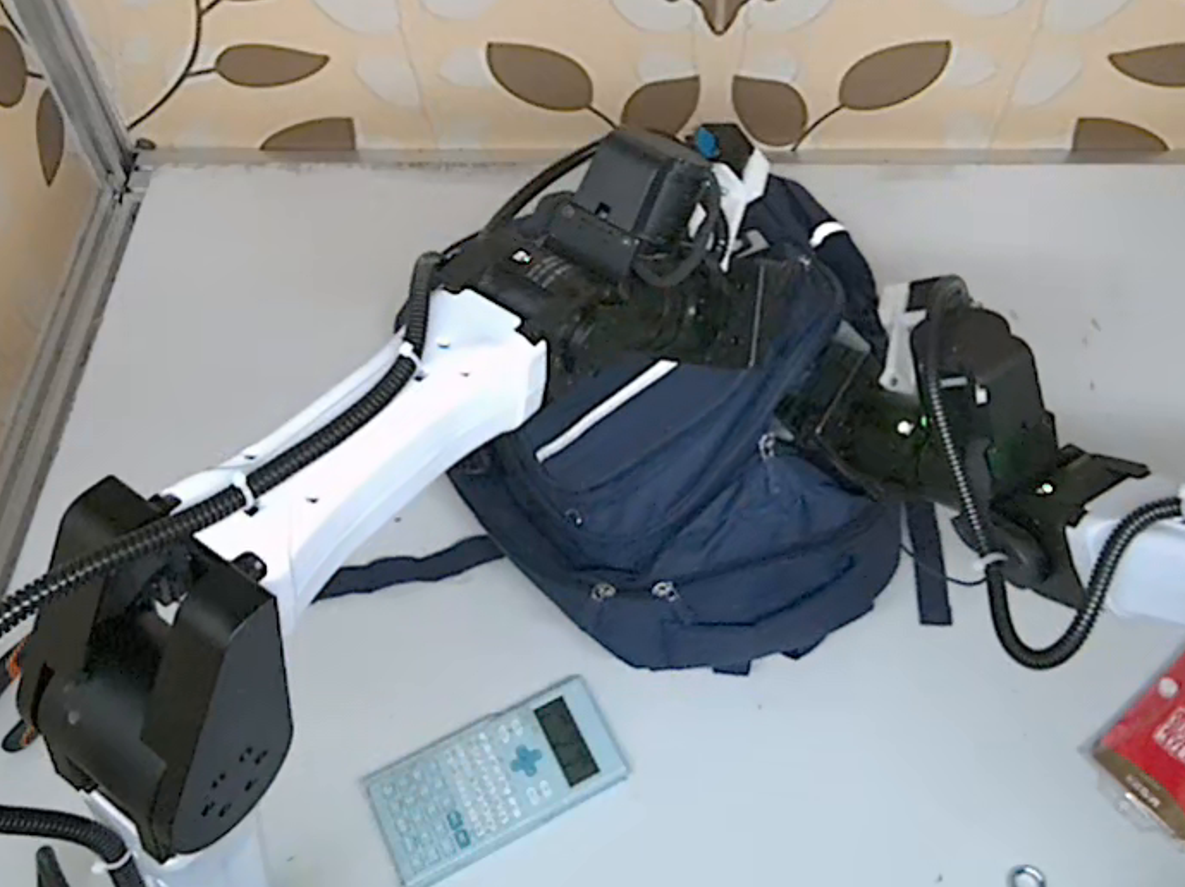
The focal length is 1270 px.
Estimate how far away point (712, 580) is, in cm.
83.9
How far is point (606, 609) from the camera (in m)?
0.844
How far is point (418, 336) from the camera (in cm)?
56.3
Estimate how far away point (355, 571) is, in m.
0.940
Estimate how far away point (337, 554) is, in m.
0.519
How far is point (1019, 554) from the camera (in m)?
0.673
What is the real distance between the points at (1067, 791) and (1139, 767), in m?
0.051
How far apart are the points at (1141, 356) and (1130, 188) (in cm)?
21.4
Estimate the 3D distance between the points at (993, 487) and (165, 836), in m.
0.450
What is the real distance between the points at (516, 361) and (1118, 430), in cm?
64.7
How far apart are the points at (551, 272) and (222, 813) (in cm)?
27.4
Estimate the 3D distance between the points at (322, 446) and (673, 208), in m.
0.237
